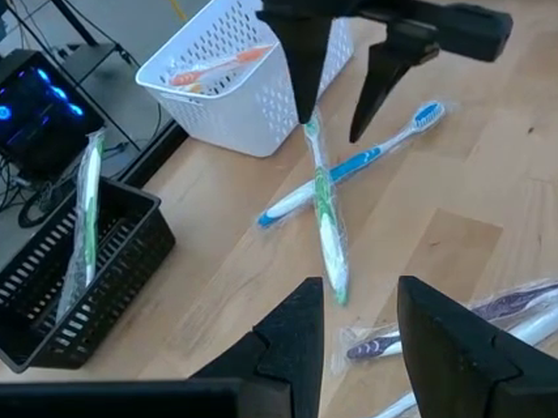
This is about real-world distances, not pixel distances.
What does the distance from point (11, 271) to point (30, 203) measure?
7.009ft

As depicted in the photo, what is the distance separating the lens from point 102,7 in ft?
12.081

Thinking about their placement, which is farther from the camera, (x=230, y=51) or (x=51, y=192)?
(x=51, y=192)

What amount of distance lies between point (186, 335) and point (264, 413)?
301mm

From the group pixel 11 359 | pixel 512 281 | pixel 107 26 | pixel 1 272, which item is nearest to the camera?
pixel 512 281

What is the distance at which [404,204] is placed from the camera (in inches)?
12.49

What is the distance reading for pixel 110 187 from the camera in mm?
397

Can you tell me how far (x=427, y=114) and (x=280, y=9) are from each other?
6.68 inches

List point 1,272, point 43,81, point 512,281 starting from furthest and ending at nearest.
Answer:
point 43,81 → point 1,272 → point 512,281

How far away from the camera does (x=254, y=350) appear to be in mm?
67

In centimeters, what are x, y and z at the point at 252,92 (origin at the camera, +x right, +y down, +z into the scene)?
(-2.1, -9.7, 35.7)

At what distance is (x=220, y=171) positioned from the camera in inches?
16.94

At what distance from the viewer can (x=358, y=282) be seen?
293 millimetres

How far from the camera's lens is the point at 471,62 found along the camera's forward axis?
14.95 inches

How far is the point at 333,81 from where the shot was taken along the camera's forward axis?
1.460 feet

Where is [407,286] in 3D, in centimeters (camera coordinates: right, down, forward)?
(3.0, 1.8, 9.6)

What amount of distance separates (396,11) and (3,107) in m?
2.345

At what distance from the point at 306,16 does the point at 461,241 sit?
0.580 feet

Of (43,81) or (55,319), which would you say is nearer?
(55,319)

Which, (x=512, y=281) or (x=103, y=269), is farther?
(x=103, y=269)

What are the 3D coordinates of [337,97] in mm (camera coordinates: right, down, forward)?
(60, -113, 427)

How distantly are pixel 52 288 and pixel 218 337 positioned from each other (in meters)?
0.188

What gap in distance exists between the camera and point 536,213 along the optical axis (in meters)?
0.269
